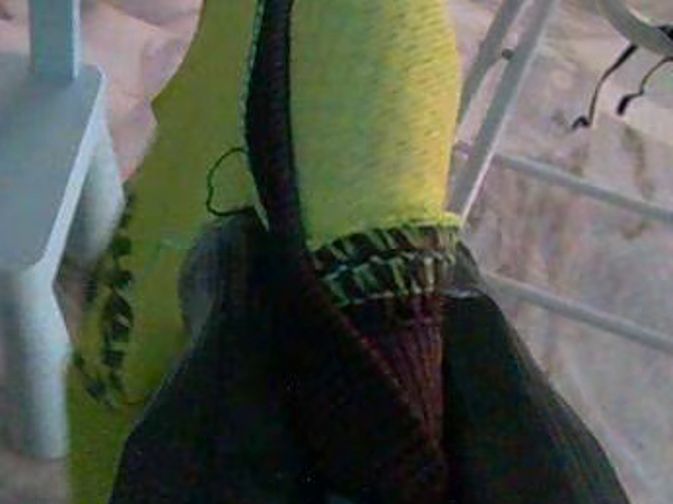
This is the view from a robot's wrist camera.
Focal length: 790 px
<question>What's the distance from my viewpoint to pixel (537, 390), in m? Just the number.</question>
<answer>0.066</answer>
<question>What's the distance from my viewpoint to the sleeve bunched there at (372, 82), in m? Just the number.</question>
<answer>0.073</answer>
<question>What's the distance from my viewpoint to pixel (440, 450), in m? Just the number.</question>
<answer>0.063</answer>
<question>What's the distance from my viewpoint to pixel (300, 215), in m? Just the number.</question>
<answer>0.069</answer>
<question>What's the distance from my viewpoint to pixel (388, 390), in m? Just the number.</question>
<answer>0.062</answer>
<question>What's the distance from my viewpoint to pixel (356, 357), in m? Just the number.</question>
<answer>0.062</answer>
